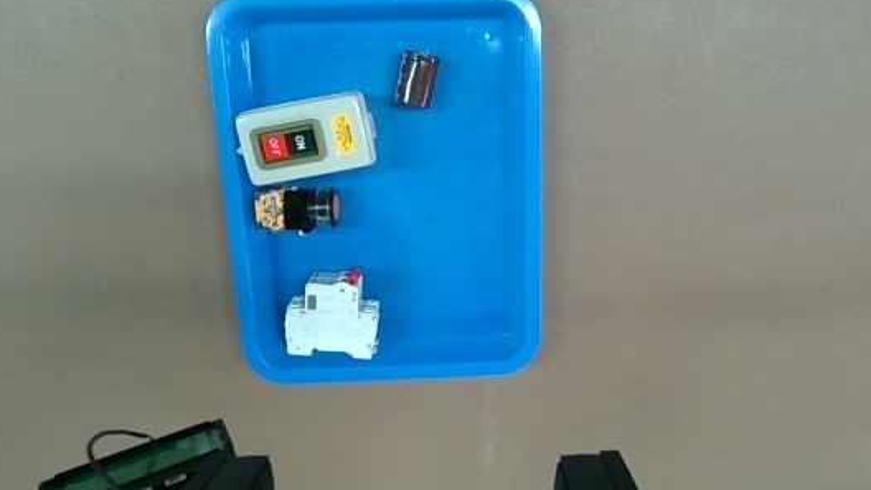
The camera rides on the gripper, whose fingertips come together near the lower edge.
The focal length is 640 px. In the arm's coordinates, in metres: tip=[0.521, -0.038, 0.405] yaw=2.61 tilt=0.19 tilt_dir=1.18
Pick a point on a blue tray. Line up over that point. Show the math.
Blue tray: pixel (441, 226)
Where the gripper would land: (430, 188)
Offset right in the image ~ 0.009 m
Offset up in the image ~ -0.034 m
Image right, in the arm's axes = (cos(yaw), sin(yaw)) = (cos(2.61), sin(2.61)) = (-0.862, 0.507)
Image up, in the arm's axes = (-sin(yaw), cos(yaw)) = (-0.507, -0.862)
Move = offset right * image right + offset up * image up = 0.009 * (-0.862, 0.507) + (-0.034) * (-0.507, -0.862) = (0.009, 0.034) m
Target = tip + move = (0.521, -0.038) + (0.009, 0.034) = (0.530, -0.004) m
Distance to move = sqrt(0.009**2 + 0.034**2) = 0.035 m
Lined up before the move (within 0.02 m)? 0.035 >= 0.02, so no
